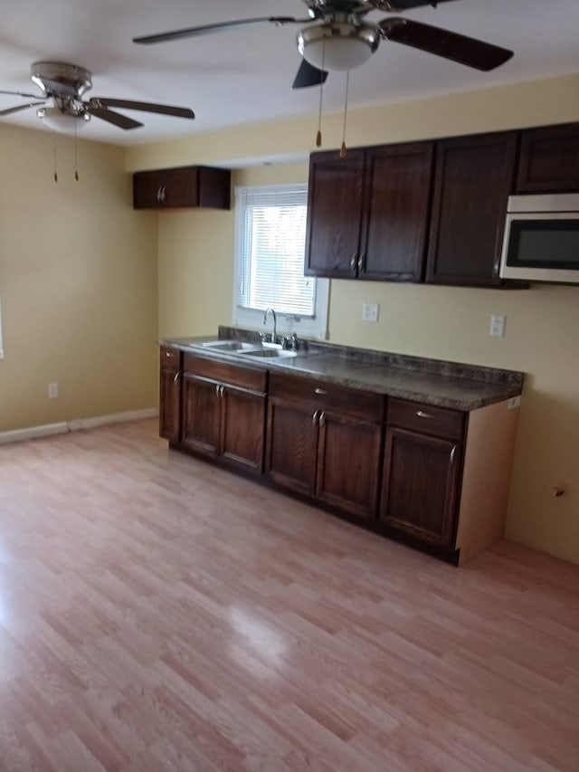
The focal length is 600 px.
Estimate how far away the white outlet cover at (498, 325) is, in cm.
337.3
